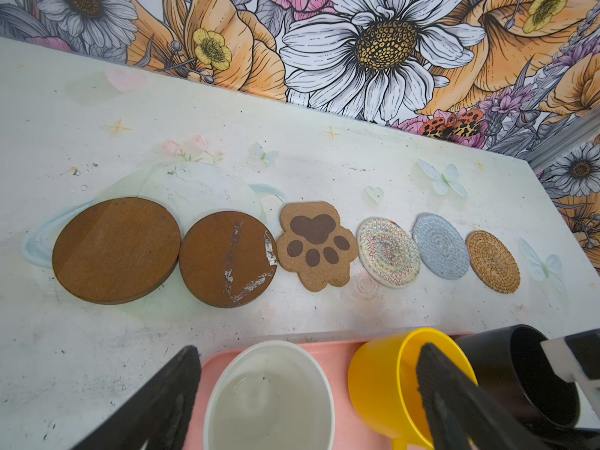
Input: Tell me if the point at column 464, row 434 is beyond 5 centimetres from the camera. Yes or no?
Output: yes
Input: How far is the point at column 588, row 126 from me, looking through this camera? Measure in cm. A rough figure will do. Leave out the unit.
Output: 57
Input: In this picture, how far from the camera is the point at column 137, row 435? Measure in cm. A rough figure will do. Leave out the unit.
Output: 7
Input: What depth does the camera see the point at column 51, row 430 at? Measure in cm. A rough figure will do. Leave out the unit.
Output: 21
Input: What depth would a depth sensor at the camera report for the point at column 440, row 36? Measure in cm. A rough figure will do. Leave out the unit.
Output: 41
